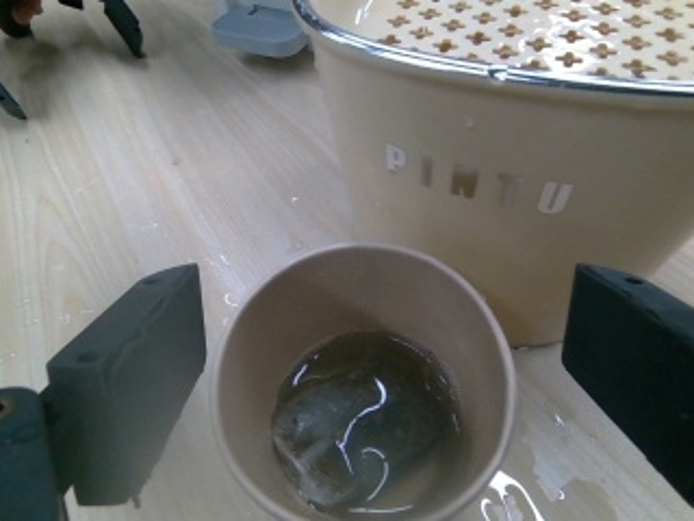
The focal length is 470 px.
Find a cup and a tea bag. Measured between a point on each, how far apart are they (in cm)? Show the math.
Cup: at (367, 380), depth ≈ 15.5 cm
Tea bag: at (361, 428), depth ≈ 14.6 cm
Offset across the image ≈ 1.3 cm
Depth offset = 15.5 - 14.6 = 0.9 cm
Distance = √(offset across the image² + depth offset²) = √(1.3² + 0.9²) = 1.6 cm
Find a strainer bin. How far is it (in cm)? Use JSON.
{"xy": [554, 140], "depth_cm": 10.6}
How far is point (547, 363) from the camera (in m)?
0.192
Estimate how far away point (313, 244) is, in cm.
23.9
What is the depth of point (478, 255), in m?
0.149
